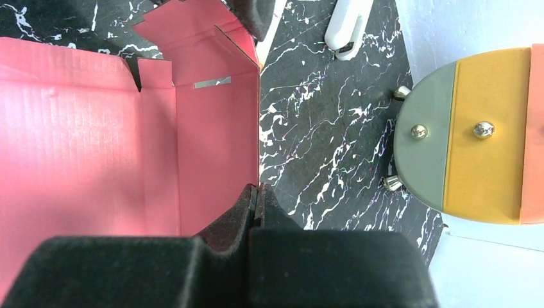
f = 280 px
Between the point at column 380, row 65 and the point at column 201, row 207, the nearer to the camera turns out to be the point at column 201, row 207.
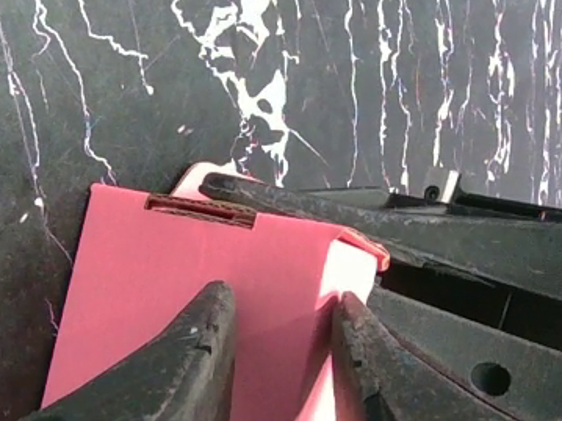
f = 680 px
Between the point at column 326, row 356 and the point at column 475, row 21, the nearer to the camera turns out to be the point at column 326, row 356.
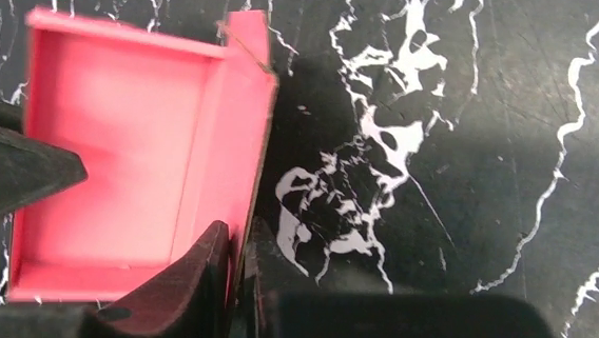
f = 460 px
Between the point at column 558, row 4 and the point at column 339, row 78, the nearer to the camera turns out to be the point at column 558, row 4.
